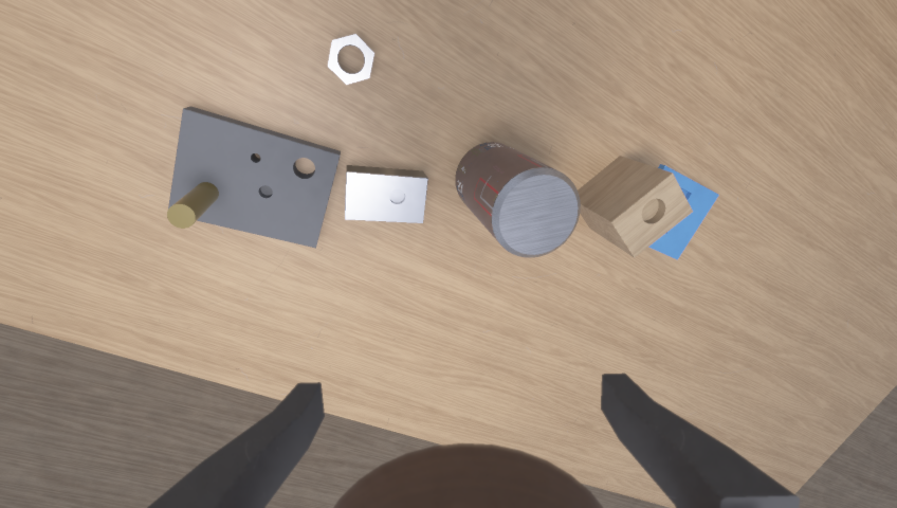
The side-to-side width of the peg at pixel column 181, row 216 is 1.7 centimeters.
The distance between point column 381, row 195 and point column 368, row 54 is 10.9 centimeters.
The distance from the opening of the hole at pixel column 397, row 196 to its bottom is 0.5 centimeters.
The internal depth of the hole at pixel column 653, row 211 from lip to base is 0.9 centimeters.
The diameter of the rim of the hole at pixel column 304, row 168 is 1.7 centimeters.
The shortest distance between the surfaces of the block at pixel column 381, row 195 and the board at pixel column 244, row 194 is 0.8 centimeters.
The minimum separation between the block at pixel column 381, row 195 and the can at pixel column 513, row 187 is 3.0 centimeters.
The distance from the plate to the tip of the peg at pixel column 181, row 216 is 6.3 centimeters.
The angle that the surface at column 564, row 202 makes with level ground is 0 degrees.
